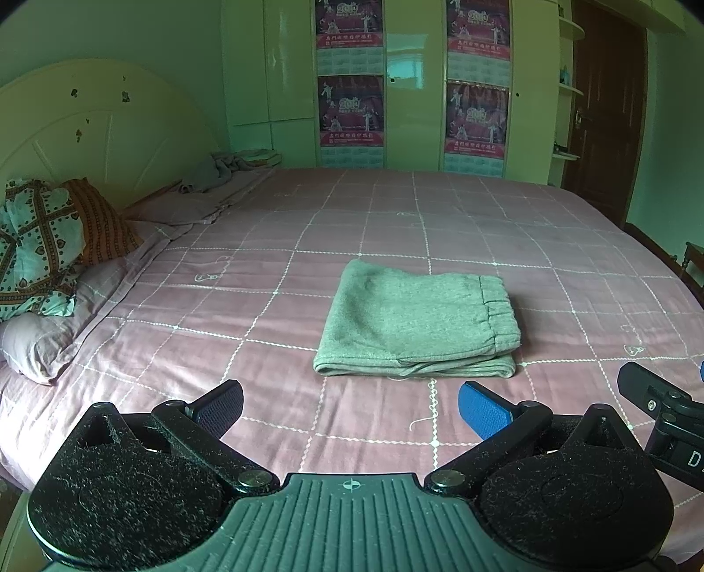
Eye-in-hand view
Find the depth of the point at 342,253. ~76.3 centimetres
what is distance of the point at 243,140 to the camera ~192.5 centimetres
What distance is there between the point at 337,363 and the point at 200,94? ~184.7 centimetres
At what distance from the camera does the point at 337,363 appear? ~47.1 centimetres
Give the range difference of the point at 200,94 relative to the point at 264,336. ~88.7 centimetres
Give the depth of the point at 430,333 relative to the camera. ~51.0 centimetres
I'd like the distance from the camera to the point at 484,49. ~142.6 centimetres
